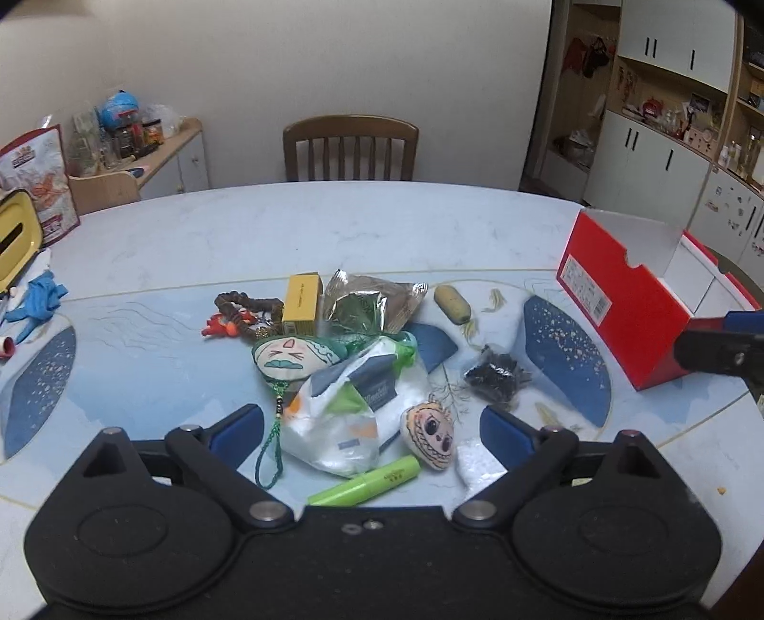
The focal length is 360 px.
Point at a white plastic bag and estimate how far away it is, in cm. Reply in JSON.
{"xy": [356, 415], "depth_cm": 23.8}
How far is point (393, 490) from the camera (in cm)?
23.7
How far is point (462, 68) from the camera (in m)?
1.031
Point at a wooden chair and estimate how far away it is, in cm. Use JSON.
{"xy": [351, 126], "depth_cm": 104.0}
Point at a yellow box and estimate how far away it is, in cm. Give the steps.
Pixel: (302, 303)
Opposite edges: (283, 301), (319, 305)
Size in the image = √((319 − 283)² + (305 − 301)²) = 36 px
True size ≈ 3.5 cm
Distance from the camera = focal length × true size / size in the image = 360 × 3.5 / 36 = 35.0 cm
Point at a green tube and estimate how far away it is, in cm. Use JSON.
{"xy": [366, 482], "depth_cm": 22.4}
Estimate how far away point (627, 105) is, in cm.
178.7
